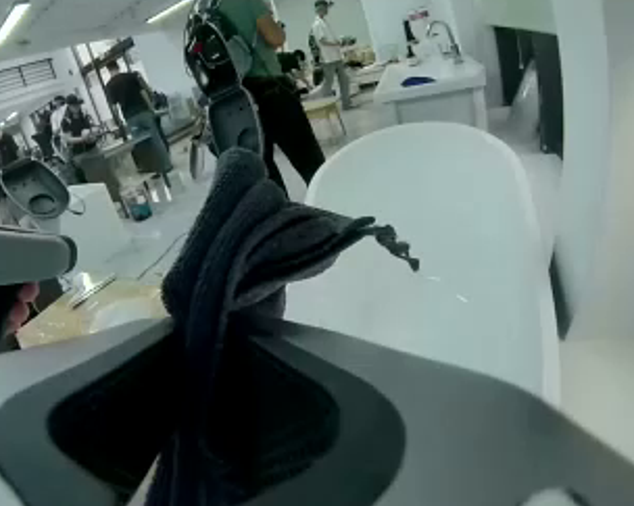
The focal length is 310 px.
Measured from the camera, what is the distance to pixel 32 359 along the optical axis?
6.6cm

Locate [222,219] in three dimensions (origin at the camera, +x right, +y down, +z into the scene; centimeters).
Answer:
(-3.1, -1.0, 10.1)

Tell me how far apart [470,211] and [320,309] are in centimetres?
55.5

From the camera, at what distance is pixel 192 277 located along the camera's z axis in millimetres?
98

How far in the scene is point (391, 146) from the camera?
43.01 inches

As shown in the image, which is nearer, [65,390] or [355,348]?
[65,390]

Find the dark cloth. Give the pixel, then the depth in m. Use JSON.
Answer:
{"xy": [236, 261], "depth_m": 0.101}

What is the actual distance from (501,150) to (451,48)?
0.987 m

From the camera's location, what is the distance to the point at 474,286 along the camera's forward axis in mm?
1037

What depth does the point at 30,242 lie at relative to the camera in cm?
13.5

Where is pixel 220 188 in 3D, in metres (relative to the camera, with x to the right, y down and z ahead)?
(-0.032, -0.021, 0.102)

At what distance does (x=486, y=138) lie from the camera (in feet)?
3.042

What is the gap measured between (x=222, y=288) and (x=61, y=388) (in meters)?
0.054

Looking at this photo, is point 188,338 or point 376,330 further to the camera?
point 376,330

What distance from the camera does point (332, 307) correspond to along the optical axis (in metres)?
0.959

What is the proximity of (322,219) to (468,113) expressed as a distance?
4.935 ft

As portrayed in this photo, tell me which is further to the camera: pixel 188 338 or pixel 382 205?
pixel 382 205

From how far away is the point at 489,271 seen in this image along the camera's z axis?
38.75 inches
